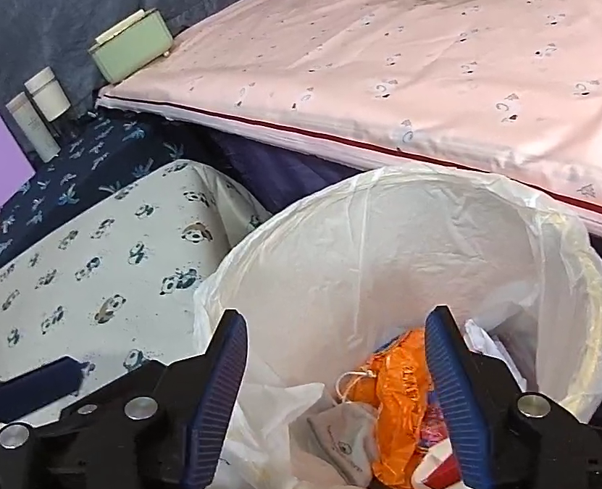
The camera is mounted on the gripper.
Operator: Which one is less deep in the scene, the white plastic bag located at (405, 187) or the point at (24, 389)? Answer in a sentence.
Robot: The point at (24, 389) is closer.
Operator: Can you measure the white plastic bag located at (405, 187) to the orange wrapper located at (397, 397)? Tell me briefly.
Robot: roughly 18.1 cm
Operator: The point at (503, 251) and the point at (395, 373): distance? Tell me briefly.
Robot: About 14.4 cm, straight-line.
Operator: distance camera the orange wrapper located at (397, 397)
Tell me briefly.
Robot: Roughly 37.0 cm.
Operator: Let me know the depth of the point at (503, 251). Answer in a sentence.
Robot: The point at (503, 251) sits about 30.6 cm away.
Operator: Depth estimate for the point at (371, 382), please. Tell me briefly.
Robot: 41.2 cm, roughly.
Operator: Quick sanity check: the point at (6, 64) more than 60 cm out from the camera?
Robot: yes
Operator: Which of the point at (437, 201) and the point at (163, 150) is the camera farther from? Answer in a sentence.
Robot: The point at (163, 150) is farther.
